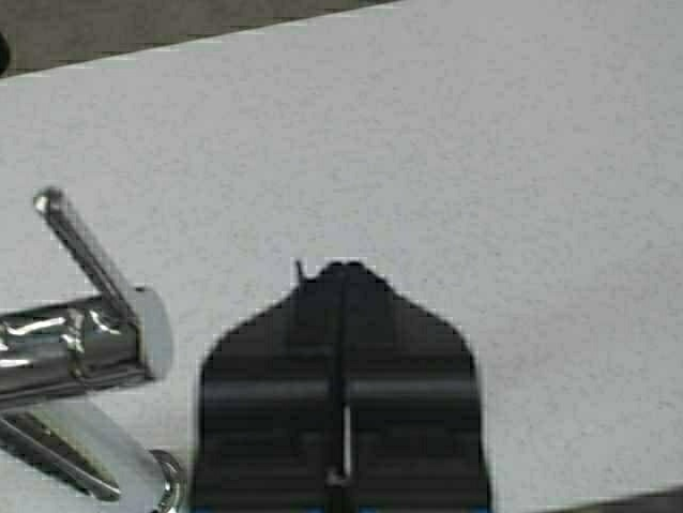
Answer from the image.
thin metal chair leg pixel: not in the image
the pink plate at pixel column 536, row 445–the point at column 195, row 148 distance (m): not in view
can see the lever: Y
